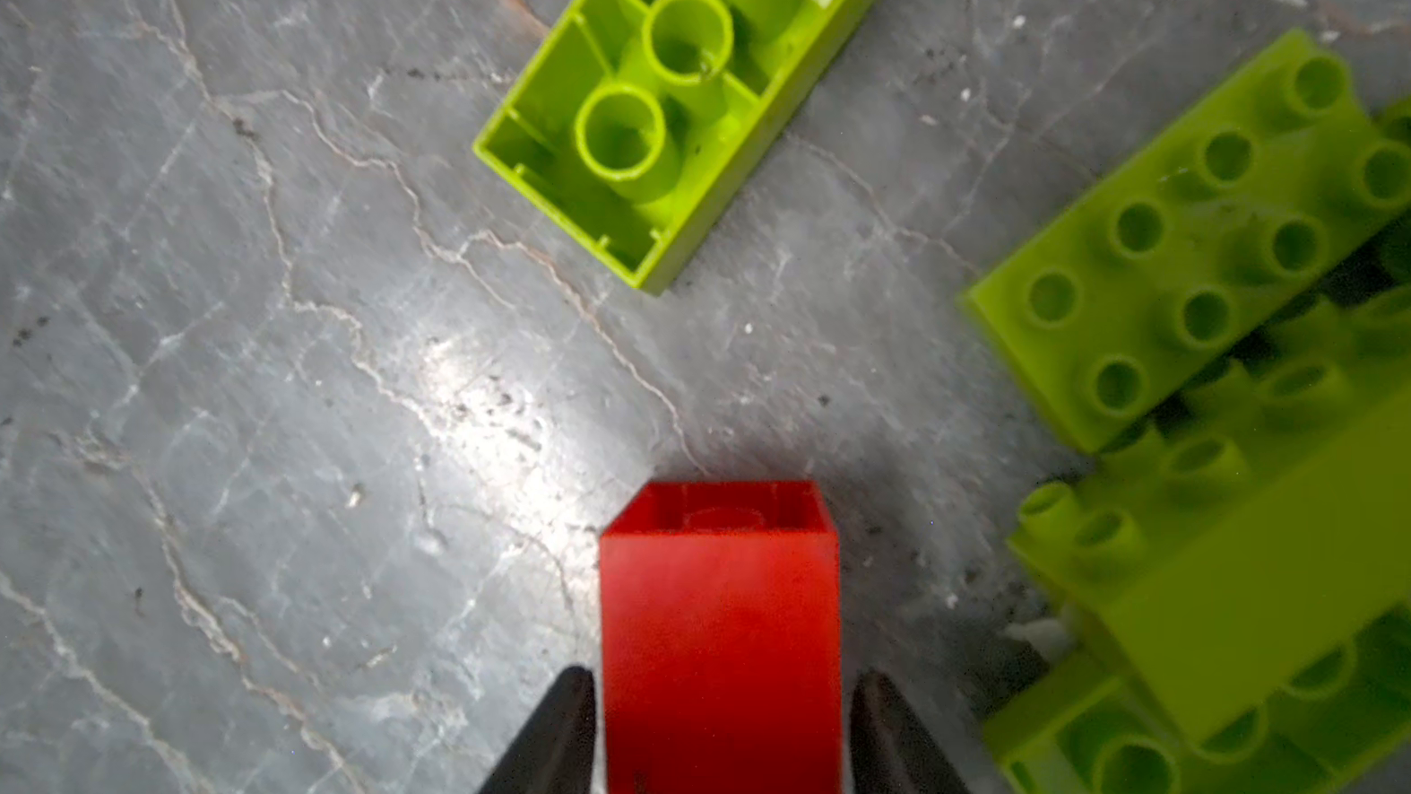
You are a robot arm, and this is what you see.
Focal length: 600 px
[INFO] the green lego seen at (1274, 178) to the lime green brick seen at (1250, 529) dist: 5 centimeters
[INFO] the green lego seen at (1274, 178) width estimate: 3 centimeters
